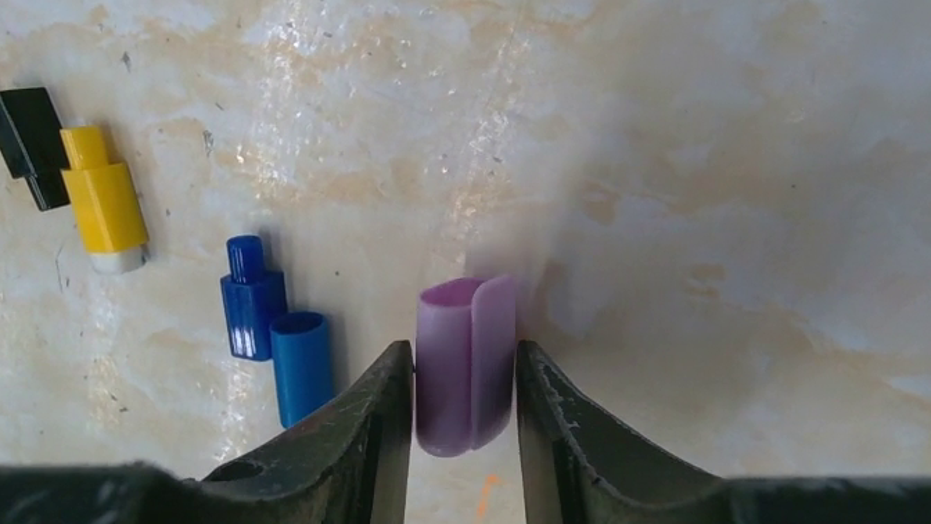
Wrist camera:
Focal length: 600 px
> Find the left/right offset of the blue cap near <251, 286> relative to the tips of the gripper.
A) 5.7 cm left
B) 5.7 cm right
A
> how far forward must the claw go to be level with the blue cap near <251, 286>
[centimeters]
1.8 cm
